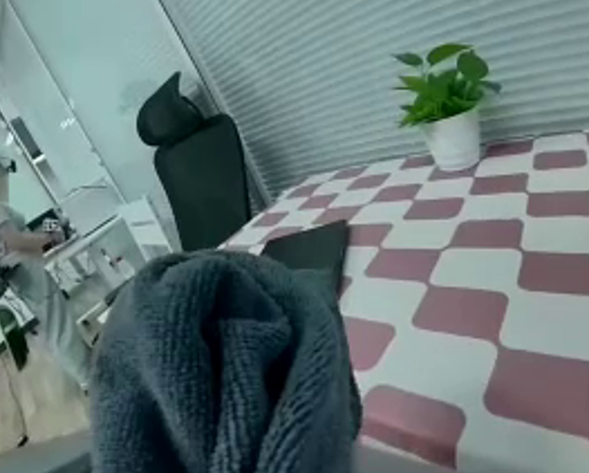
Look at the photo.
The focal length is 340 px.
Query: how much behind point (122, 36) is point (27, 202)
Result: 68.8 in
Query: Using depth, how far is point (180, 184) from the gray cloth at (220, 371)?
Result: 46.2 in
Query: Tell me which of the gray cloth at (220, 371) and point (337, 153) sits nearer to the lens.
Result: the gray cloth at (220, 371)
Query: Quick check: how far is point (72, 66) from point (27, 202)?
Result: 90.3 in
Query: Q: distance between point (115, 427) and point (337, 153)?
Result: 35.8 in
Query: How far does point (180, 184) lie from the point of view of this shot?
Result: 45.3 in
